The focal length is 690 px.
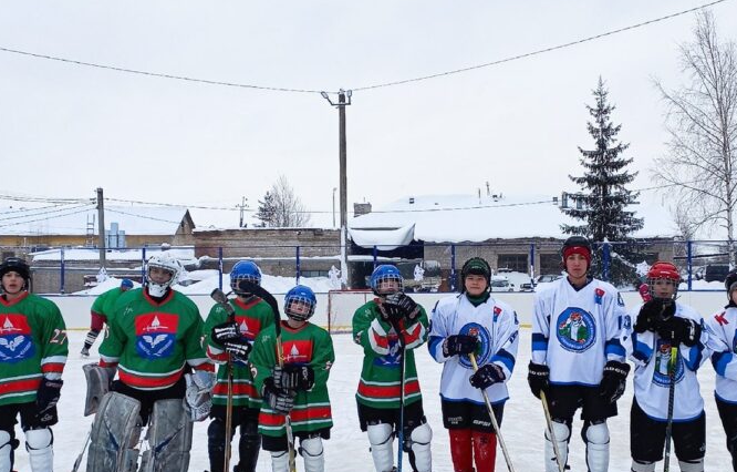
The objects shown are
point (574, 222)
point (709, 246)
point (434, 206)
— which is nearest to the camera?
point (709, 246)

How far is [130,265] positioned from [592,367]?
2812 centimetres

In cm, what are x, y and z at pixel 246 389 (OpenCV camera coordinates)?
(-73, 93, 425)

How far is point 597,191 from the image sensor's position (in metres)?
27.0

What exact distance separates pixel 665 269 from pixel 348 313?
11115 millimetres

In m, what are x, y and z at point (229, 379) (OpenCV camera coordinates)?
(-0.81, 0.85, 4.16)

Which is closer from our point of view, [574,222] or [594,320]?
[594,320]

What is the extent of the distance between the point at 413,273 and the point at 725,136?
1032 centimetres

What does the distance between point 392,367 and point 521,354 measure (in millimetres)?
7351

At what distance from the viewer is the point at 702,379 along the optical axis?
806cm

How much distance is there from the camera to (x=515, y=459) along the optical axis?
5069mm

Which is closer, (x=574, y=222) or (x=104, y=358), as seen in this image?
(x=104, y=358)

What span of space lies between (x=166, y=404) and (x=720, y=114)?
67.8 feet

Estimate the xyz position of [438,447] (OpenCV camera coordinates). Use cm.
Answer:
(58, 172, 557)

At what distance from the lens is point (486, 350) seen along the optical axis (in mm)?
3906

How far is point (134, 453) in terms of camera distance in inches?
161

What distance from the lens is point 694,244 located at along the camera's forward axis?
13536 millimetres

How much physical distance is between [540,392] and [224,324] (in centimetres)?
189

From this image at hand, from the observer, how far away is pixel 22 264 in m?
4.19

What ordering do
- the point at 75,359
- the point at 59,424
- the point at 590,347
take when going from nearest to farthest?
the point at 590,347 → the point at 59,424 → the point at 75,359

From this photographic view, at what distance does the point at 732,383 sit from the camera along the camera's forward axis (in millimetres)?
3570

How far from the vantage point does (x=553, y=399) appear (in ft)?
12.6
